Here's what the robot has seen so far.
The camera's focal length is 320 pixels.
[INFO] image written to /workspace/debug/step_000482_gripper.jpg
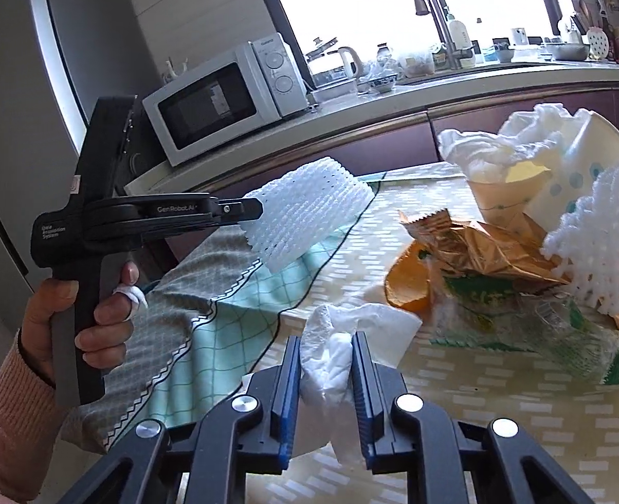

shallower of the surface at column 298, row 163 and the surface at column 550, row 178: The surface at column 550, row 178.
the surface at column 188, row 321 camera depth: 28.6cm.
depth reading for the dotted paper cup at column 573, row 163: 12.2cm.
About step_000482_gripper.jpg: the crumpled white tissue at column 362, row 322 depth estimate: 13.0cm.
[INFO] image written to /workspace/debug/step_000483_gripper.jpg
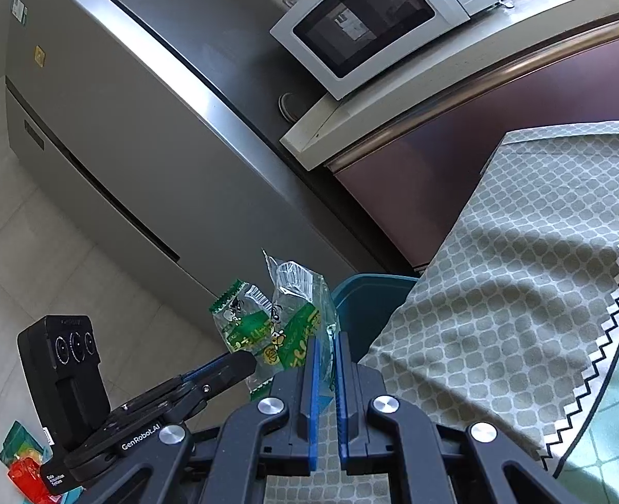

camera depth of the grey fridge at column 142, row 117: 53.4cm.
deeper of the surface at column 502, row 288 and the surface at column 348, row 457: The surface at column 502, row 288.
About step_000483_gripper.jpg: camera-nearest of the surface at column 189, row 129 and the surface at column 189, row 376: The surface at column 189, row 376.
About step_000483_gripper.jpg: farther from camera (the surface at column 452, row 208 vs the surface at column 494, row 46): The surface at column 452, row 208.
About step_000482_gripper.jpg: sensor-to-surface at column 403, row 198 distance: 35.7cm.
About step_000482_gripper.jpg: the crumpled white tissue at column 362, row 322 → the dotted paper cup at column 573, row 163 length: 14.4cm.
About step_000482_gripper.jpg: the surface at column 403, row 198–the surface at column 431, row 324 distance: 20.6cm.
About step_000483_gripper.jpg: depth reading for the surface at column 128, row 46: 42.4cm.
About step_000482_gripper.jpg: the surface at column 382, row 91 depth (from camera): 74.3cm.
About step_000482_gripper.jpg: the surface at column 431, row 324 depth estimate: 18.5cm.
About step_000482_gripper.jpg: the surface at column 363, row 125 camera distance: 65.3cm.
